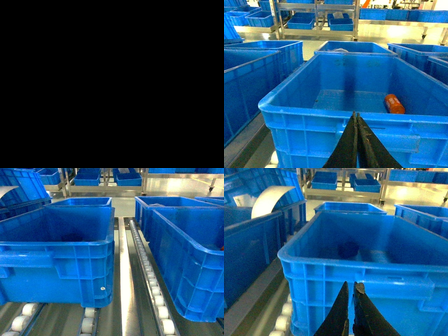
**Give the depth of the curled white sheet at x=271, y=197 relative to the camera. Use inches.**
19.5

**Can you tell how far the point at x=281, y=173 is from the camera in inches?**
26.1

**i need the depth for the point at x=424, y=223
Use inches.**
24.7

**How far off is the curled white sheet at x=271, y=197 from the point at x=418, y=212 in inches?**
25.2

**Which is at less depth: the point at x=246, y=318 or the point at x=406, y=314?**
point at x=406, y=314

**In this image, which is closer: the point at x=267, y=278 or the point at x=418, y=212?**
point at x=267, y=278

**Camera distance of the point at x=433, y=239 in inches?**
13.3

